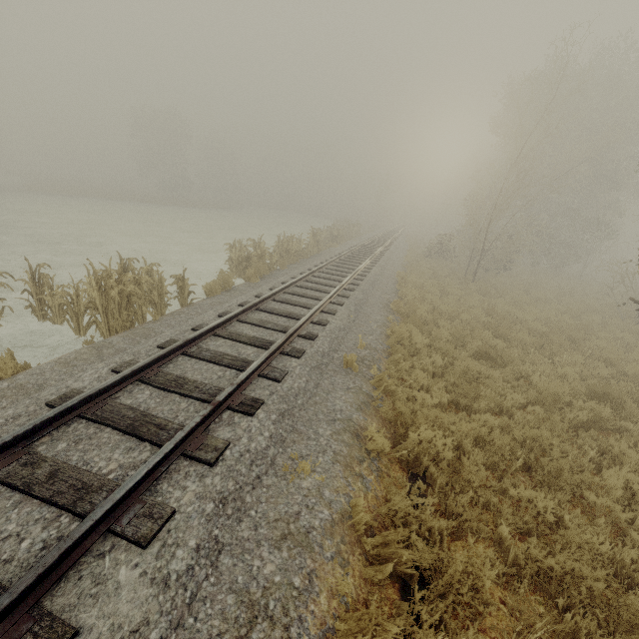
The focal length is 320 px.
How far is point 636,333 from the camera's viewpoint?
12.8m

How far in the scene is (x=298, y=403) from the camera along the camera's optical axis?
17.0 feet

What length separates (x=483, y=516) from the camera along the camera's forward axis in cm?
386

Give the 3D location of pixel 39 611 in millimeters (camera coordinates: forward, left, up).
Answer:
(2271, 1991, -2076)

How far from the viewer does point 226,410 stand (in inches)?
183

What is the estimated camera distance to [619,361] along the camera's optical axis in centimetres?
912

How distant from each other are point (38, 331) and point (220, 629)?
331 inches

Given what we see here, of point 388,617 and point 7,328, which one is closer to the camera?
point 388,617

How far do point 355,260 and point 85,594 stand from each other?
17.3 m

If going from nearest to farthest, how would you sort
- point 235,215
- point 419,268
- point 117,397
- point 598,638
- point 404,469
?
point 598,638, point 117,397, point 404,469, point 419,268, point 235,215

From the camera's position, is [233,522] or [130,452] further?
[130,452]

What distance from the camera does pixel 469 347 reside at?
930 centimetres

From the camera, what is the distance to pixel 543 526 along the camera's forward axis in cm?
410

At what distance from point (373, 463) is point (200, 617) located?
273 cm

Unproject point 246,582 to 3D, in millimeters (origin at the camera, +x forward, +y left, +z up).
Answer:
(2791, 641, -2298)

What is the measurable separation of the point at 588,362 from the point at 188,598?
11720 millimetres

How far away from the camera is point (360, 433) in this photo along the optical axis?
496cm

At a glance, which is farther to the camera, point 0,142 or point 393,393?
point 0,142

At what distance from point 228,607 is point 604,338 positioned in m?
14.0

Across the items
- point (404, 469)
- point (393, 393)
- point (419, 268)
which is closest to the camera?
point (404, 469)

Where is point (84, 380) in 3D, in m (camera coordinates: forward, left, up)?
(4.83, 3.56, -0.93)

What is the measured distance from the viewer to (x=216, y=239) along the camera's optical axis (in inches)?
962

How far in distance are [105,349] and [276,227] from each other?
3395cm
